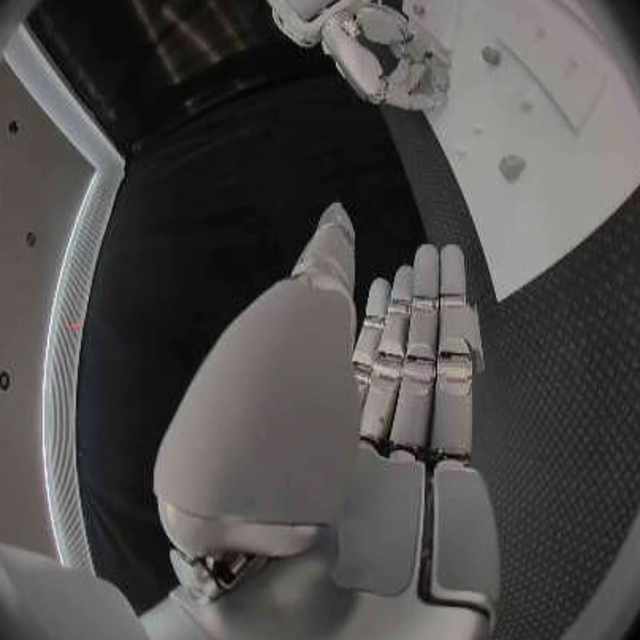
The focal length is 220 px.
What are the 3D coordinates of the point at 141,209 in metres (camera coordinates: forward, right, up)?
(0.961, -1.058, 0.523)

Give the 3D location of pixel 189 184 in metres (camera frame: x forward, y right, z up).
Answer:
(0.966, -0.710, 0.593)

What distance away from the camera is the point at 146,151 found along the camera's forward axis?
113.3cm

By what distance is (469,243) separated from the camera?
0.705 ft

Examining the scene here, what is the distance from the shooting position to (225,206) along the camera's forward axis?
86.7cm

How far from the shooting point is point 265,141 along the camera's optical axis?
94.1 cm

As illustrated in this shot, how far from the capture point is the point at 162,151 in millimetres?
1096

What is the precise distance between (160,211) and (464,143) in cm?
131.7

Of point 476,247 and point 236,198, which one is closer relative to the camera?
point 476,247

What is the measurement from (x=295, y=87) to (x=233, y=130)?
438 mm

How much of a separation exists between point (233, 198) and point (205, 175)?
30.6 centimetres

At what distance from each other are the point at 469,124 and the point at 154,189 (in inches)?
59.46

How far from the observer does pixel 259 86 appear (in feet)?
3.517

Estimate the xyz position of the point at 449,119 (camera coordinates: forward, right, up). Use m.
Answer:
(0.193, 0.159, 0.192)

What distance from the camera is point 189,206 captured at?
91.5cm

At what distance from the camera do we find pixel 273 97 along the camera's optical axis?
1037mm

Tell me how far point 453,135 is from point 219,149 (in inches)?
48.67

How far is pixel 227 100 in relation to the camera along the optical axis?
43.36 inches

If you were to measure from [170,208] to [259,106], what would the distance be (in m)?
0.714

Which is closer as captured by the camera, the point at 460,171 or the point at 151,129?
the point at 460,171
